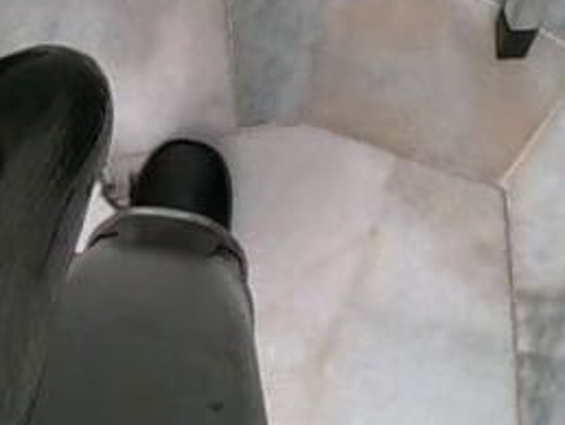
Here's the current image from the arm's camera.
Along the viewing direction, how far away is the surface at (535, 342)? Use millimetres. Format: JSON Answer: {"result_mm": 658}
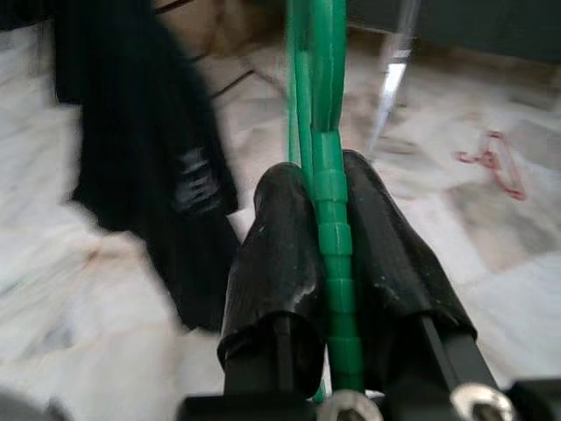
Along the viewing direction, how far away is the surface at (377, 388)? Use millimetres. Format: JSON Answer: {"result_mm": 67}
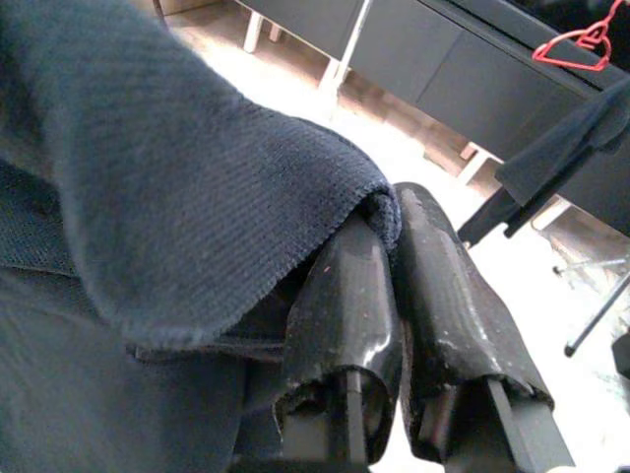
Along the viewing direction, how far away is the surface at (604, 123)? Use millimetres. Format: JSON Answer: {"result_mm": 900}
